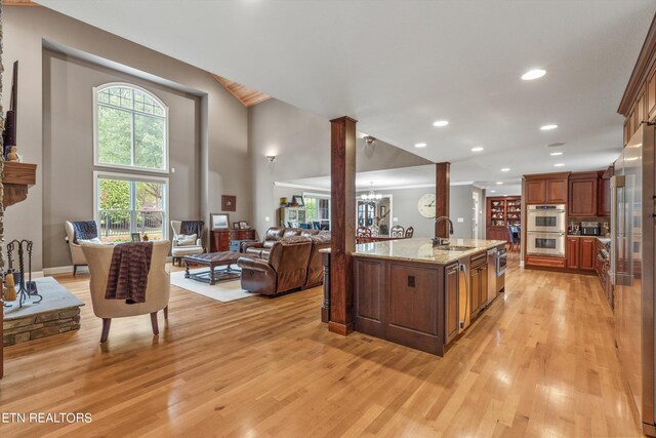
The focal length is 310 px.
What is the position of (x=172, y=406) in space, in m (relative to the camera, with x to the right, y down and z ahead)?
(-1.03, 1.24, 2.03)

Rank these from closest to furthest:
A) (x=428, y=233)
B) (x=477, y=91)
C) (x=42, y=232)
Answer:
(x=477, y=91) < (x=42, y=232) < (x=428, y=233)

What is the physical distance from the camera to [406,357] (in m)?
2.76

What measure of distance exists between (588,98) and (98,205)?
8.89 metres

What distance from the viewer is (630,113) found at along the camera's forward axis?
8.87 feet

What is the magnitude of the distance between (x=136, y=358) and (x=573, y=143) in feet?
19.4

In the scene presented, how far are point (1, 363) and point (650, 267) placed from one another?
4461 mm

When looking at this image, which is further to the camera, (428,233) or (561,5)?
(428,233)

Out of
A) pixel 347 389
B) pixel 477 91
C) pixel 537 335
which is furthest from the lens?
pixel 537 335

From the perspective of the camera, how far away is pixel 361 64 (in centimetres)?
223

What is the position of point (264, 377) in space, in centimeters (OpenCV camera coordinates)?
(-49, 124, 240)

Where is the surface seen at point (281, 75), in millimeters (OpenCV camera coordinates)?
(-367, -1129, 2416)

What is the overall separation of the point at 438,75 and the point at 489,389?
239 cm

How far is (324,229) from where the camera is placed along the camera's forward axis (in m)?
11.1

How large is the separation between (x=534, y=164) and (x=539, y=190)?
1.50 m

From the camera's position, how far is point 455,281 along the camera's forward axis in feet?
9.80

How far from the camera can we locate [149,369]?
8.25 ft

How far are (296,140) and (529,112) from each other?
245 inches

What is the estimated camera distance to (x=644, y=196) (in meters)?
1.79

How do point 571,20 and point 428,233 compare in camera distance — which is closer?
point 571,20

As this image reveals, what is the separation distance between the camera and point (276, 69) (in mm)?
2312

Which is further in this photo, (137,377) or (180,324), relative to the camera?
(180,324)

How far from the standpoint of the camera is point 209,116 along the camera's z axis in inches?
349
